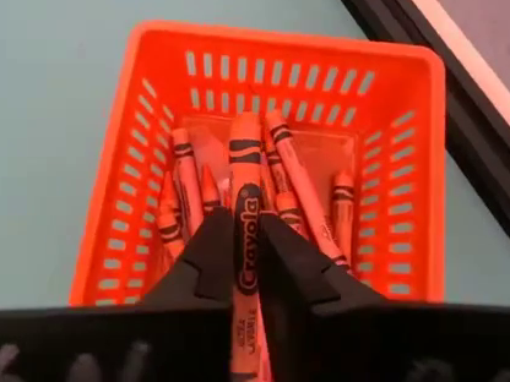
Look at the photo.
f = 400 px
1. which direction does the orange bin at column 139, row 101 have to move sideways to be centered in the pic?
right
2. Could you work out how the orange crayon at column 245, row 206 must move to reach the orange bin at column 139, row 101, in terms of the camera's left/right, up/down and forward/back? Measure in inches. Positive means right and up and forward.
(-1.4, +1.4, +2.0)
